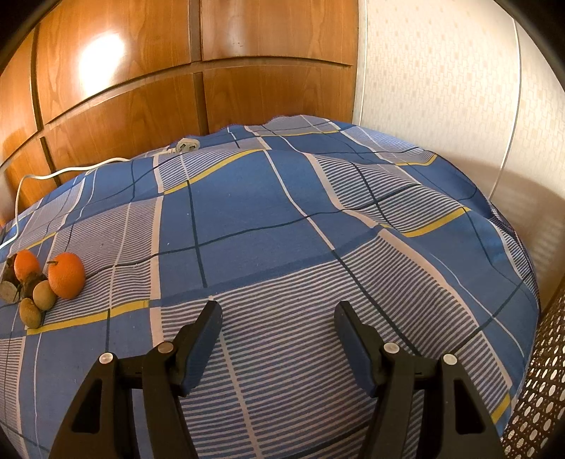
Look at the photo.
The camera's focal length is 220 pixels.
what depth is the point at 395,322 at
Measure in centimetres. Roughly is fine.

11 centimeters

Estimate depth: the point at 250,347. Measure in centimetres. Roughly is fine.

11 centimeters

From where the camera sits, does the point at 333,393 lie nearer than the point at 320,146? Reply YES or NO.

YES

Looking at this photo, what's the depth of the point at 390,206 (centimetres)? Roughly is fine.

19 centimeters

